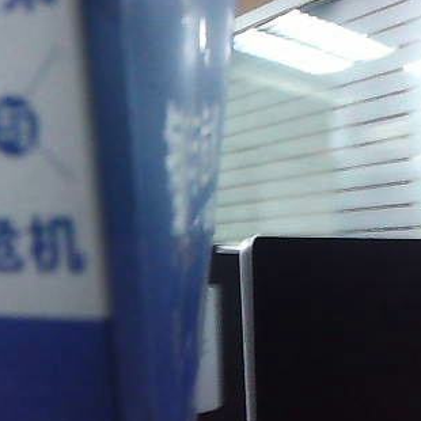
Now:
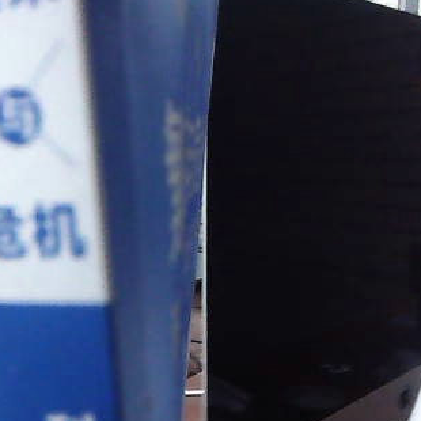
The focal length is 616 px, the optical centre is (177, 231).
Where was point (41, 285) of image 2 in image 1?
moved
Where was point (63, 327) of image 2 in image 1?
moved
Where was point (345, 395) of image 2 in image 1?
out of view
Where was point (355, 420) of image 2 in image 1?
out of view
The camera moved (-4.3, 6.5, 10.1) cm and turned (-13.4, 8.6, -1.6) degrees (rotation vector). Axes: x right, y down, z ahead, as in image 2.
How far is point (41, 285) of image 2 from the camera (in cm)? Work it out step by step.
In image 1: it moved, so can't triangulate
Depth ≈ 6.4 cm
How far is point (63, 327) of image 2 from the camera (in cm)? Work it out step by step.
In image 1: it moved, so can't triangulate
Depth ≈ 6.4 cm
